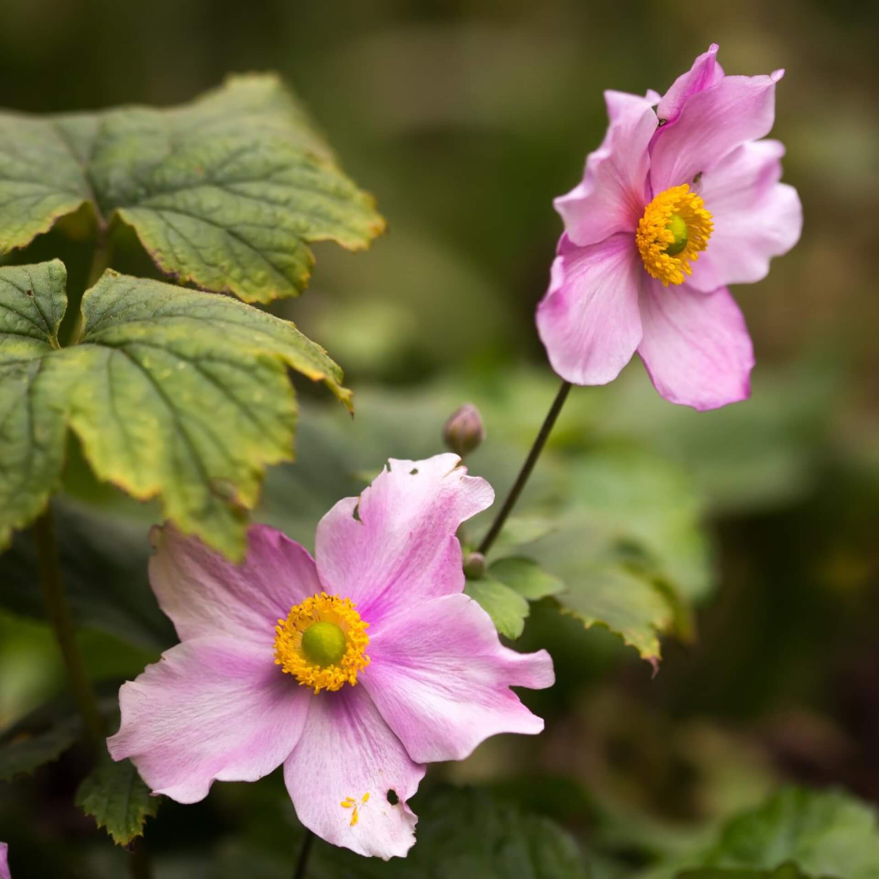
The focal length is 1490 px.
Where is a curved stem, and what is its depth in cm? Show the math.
Position in the image: (65, 626)
Endpoints: (37, 518), (97, 746)
Size in pixels = sqrt((97 - 37)^2 + (746 - 518)^2) = 236 px
True size: about 4.2 cm
Depth = focal length * true size / size in pixels = 1490 * 4.2 / 236 = 26.5 cm
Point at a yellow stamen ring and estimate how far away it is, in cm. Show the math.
Position in the image: (673, 234)
Endpoints: (663, 285), (686, 184)
Size in pixels = sqrt((686 - 663)^2 + (285 - 184)^2) = 104 px
True size: about 1.8 cm
Depth = focal length * true size / size in pixels = 1490 * 1.8 / 104 = 25.8 cm
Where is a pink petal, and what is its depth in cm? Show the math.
Position in the image: (209, 716)
Endpoints: (109, 748), (306, 688)
Size in pixels = sqrt((306 - 109)^2 + (748 - 688)^2) = 206 px
True size: about 3.3 cm
Depth = focal length * true size / size in pixels = 1490 * 3.3 / 206 = 23.9 cm
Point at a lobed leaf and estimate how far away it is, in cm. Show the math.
Position in the image: (118, 800)
Endpoints: (96, 768), (142, 835)
Size in pixels = sqrt((142 - 96)^2 + (835 - 768)^2) = 81 px
True size: about 1.3 cm
Depth = focal length * true size / size in pixels = 1490 * 1.3 / 81 = 23.9 cm
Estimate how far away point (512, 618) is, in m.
0.245
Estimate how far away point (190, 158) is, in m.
0.295
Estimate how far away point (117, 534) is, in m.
0.317
